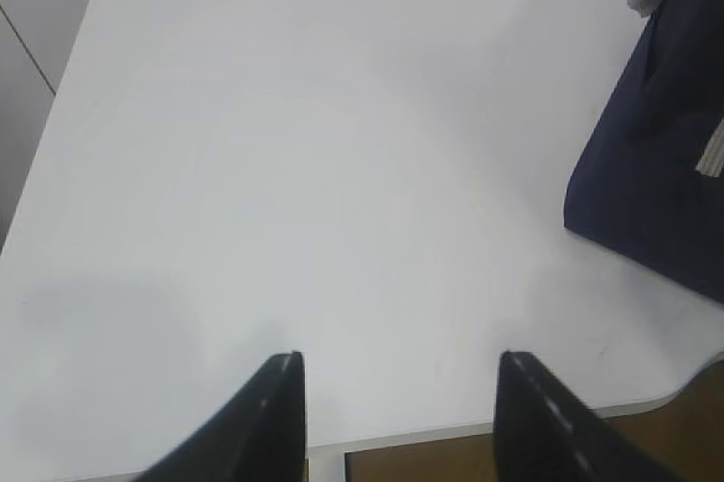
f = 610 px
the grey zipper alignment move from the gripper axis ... right 159mm, up 4mm
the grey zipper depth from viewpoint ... 304mm
